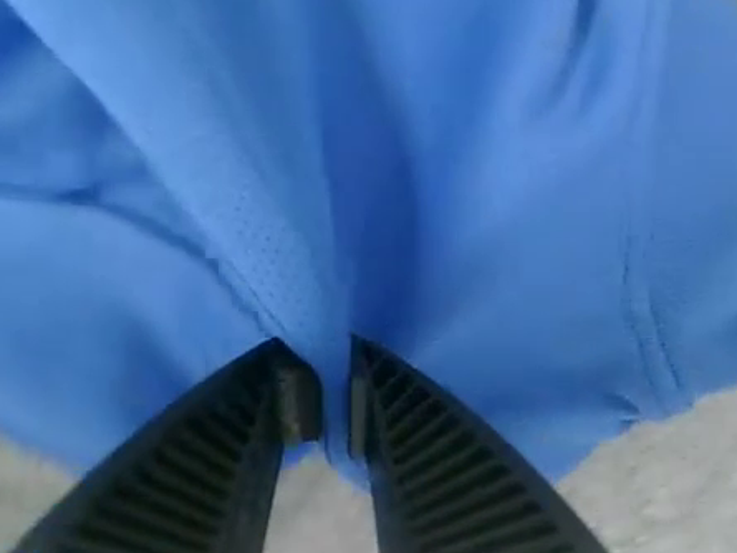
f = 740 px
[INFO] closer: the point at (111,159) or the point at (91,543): The point at (91,543)
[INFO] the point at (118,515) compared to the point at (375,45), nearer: The point at (118,515)
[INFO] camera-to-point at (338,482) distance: 22.3cm
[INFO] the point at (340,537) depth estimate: 23.3cm
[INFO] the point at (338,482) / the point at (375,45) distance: 13.3cm
